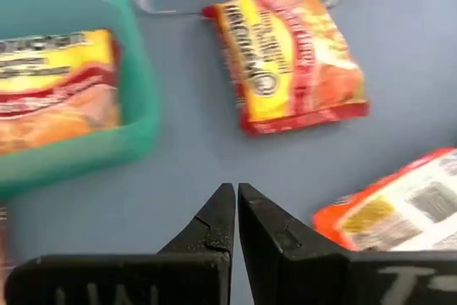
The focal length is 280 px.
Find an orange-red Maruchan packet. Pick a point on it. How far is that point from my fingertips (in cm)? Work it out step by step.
Where the fingertips would meet: at (241, 198), depth ≈ 10.9 cm
Orange-red Maruchan packet: at (296, 72), depth ≈ 22.2 cm
Forward = object depth − fingertip depth = 22.2 − 10.9 = 11.3 cm
Right of the fingertips ≈ 5.6 cm
Down from the fingertips ≈ -8.2 cm
Distance = √(forward² + right² + down²) = √(11.3² + 5.6² + (-8.2)²) = 15.0 cm
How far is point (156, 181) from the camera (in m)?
0.210
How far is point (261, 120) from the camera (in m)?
0.216
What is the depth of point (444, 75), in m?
0.281
